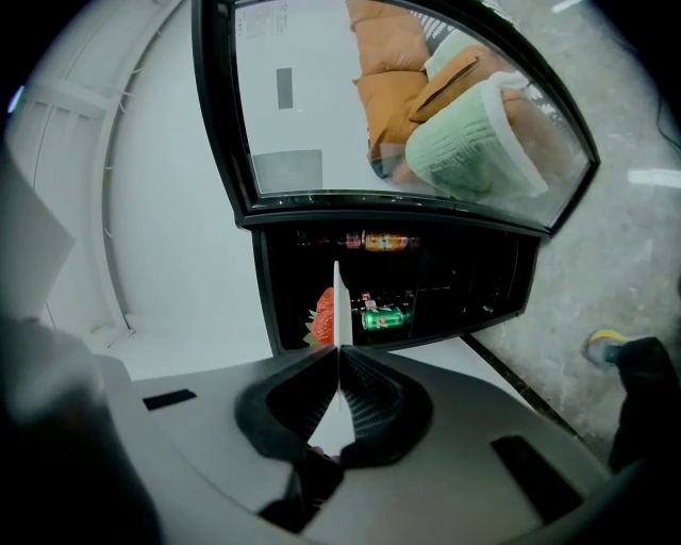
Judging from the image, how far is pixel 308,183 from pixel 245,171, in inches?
I'd say 4.0 inches.

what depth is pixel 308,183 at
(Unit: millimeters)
Pixel 308,183 sits about 246 millimeters away.

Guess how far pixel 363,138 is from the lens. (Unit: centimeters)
It's roughly 20.9 centimeters from the lens.

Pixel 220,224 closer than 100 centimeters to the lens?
yes

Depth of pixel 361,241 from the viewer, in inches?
It's roughly 18.3 inches from the lens.

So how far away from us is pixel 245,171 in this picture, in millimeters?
Its depth is about 200 millimeters.

